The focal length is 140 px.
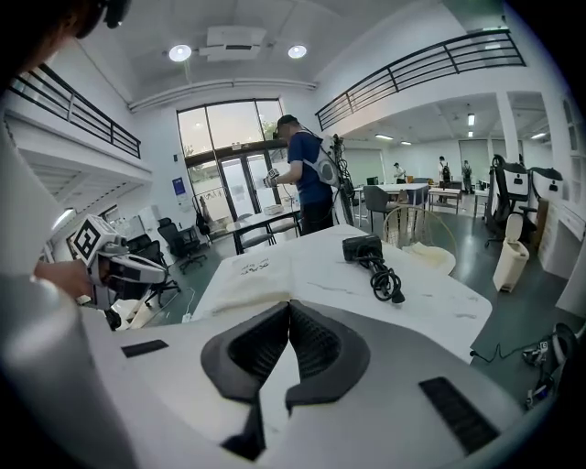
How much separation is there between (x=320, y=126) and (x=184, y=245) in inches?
233.52

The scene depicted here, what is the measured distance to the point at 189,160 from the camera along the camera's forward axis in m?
3.34

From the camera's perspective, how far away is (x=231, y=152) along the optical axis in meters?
3.81

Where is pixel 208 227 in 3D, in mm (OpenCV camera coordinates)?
(-2365, -107, 3657)

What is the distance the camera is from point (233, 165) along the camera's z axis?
12.977ft

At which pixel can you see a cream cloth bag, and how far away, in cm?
(253,273), 43.2 cm

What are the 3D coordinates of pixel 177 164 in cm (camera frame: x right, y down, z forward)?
(-321.1, -190.2, 305.1)

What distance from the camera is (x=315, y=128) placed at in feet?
14.89

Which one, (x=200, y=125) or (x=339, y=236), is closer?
(x=339, y=236)

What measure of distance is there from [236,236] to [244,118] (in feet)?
14.96

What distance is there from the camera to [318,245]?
0.59 m

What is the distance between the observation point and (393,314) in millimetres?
217

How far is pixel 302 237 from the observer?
2.376ft

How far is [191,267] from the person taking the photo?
252.6 centimetres

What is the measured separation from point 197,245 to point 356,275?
3.16 m

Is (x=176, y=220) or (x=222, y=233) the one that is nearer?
(x=176, y=220)

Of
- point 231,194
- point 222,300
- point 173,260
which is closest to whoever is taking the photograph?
point 222,300

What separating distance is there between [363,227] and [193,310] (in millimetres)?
3064
